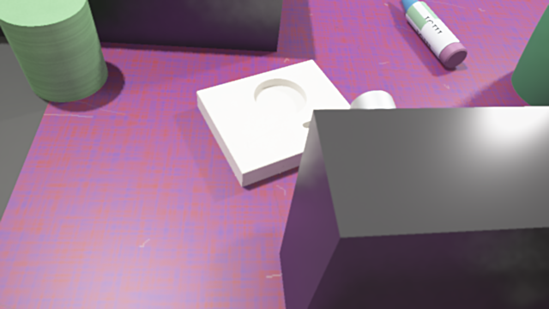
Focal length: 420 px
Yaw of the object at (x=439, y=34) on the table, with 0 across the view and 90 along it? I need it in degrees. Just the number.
73
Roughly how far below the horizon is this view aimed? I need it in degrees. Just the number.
52
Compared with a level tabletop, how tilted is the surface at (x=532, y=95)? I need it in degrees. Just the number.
81
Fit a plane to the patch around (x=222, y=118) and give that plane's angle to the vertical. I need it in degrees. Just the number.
90
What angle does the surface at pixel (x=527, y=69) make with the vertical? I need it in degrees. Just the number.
8
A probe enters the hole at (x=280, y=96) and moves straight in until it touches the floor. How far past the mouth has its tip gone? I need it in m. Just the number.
0.006
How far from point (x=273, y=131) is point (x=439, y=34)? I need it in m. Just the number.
0.163
